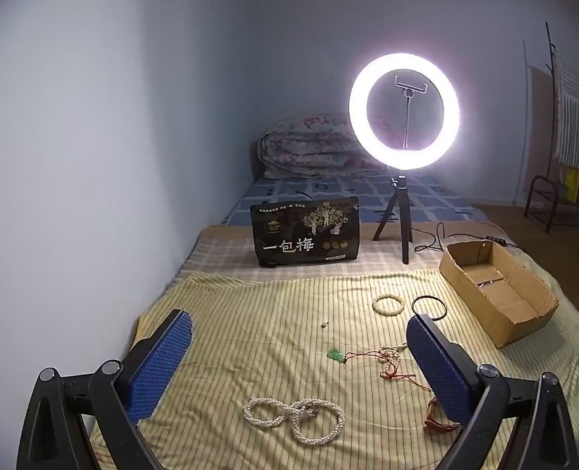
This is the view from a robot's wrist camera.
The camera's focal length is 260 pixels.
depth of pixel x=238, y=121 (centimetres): 106.5
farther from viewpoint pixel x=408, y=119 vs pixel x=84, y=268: pixel x=408, y=119
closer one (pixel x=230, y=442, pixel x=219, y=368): pixel x=230, y=442
